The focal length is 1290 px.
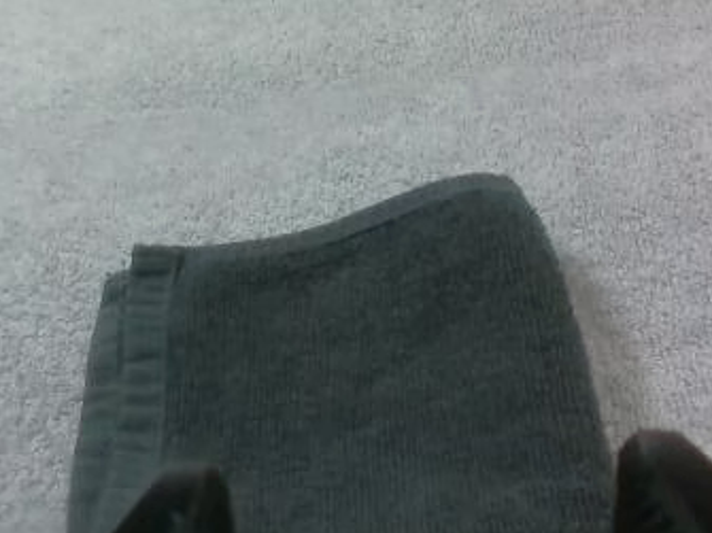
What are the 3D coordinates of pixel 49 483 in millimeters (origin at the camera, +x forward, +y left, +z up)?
(363, 85, -60)

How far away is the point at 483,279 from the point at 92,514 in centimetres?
12.3

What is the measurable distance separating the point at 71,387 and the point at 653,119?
20.0 cm

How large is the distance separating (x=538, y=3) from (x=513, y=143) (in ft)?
0.228

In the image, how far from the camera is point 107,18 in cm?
49.1

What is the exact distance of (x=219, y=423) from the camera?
1.135 feet

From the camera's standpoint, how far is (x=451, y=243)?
0.365 m

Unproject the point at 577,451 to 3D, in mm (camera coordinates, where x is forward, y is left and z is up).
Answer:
(323, -55, -46)

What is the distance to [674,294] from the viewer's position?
1.218ft

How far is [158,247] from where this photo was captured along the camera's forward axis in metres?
0.391

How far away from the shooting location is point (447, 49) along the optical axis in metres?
0.451

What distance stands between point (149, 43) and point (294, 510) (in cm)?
22.1

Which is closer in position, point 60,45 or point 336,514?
point 336,514

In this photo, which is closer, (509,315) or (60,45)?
(509,315)

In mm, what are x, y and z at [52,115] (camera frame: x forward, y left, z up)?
(459, 108, 54)

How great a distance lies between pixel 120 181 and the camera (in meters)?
0.433

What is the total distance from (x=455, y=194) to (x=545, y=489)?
0.095 m

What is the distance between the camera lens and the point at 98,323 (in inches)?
15.22

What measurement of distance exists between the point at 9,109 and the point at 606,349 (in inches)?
9.22

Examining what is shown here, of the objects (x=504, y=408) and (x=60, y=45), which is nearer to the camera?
(x=504, y=408)

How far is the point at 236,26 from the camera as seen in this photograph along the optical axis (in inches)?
18.74
